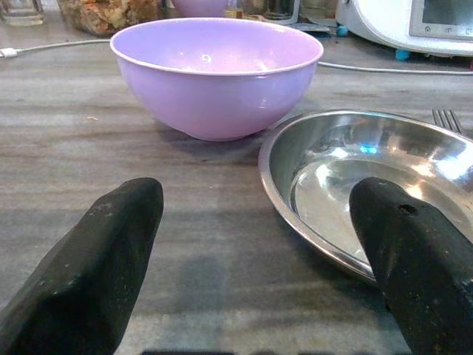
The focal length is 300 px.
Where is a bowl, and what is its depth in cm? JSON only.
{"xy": [216, 75], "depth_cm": 15.2}
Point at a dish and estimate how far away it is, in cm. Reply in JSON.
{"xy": [332, 200], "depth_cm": 17.7}
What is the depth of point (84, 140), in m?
0.21
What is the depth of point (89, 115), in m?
0.24
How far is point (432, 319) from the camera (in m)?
0.06
